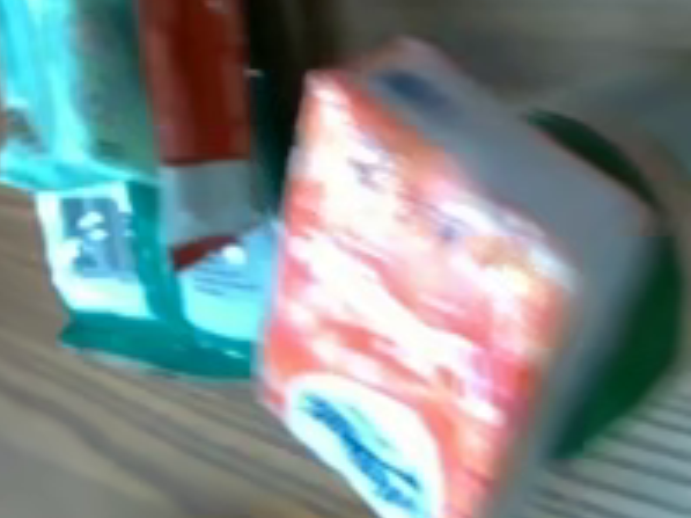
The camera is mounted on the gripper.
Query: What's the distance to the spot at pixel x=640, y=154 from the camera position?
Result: 198 mm.
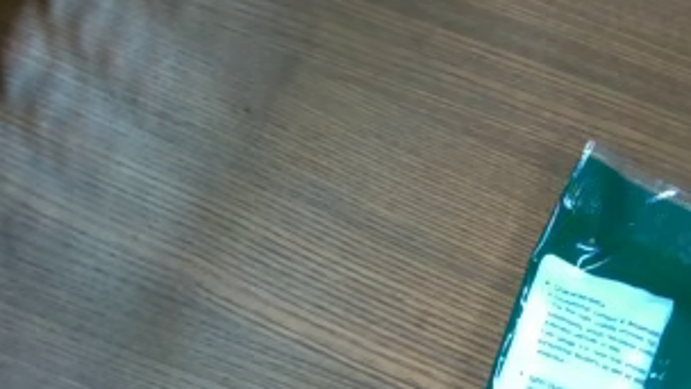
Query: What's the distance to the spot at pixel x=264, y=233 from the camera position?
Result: 287 mm.
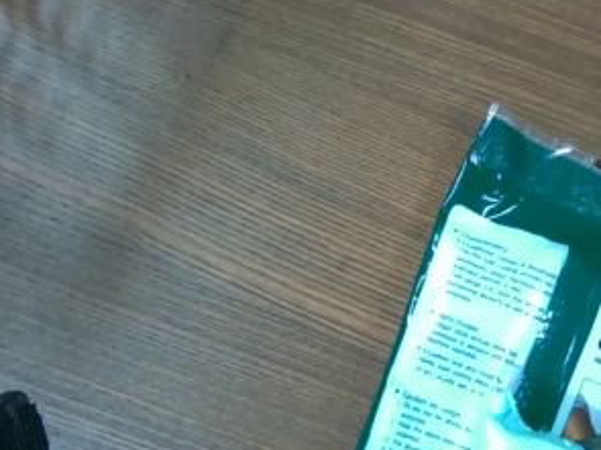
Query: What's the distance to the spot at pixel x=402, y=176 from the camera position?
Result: 283 mm.
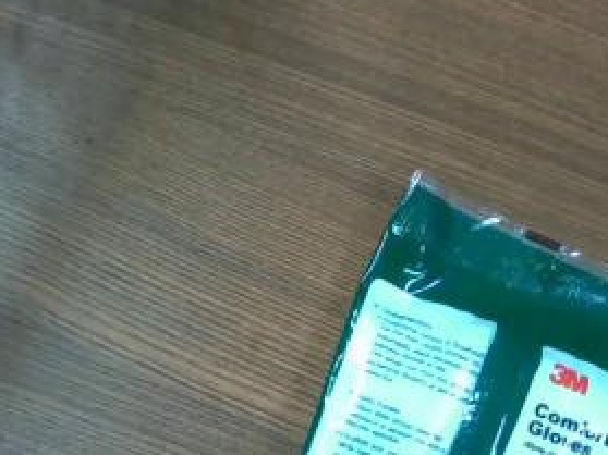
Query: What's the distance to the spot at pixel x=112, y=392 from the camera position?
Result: 268 mm.
